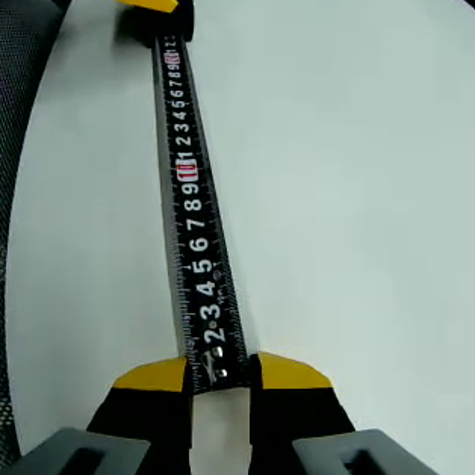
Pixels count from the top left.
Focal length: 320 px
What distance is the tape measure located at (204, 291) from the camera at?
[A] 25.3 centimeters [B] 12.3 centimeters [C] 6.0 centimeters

B

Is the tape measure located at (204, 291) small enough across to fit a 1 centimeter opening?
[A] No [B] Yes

A

